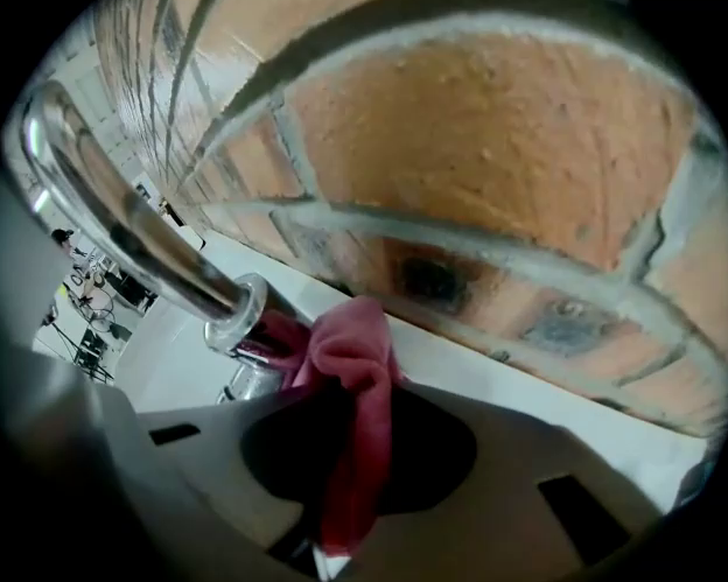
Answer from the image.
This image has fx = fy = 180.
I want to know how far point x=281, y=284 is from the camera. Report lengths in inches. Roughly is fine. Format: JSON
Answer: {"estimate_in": 7}
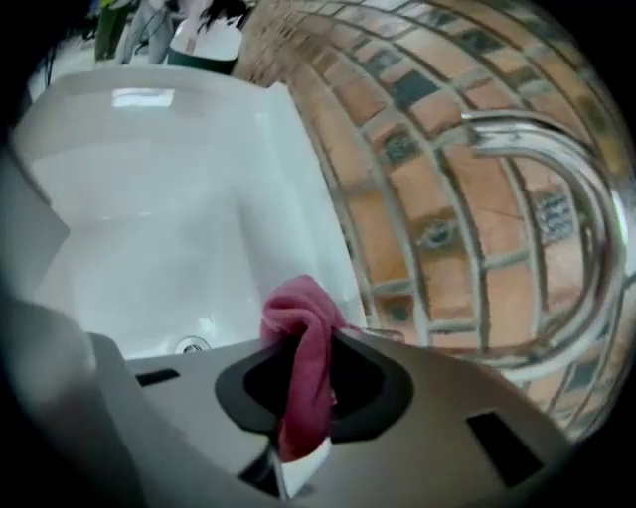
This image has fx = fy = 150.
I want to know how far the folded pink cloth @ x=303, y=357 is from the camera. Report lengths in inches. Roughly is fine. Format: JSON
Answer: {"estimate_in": 3}
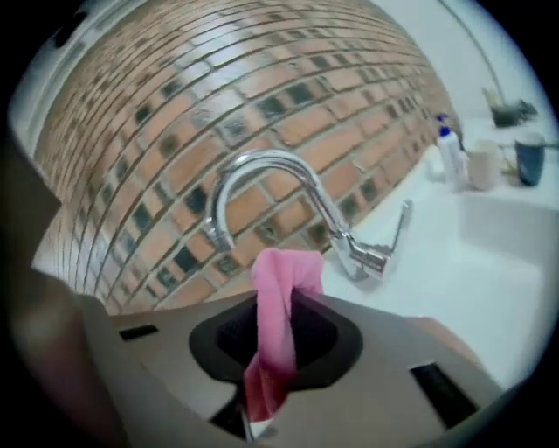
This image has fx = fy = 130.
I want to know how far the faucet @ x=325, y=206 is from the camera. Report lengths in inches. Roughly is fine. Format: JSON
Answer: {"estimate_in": 6}
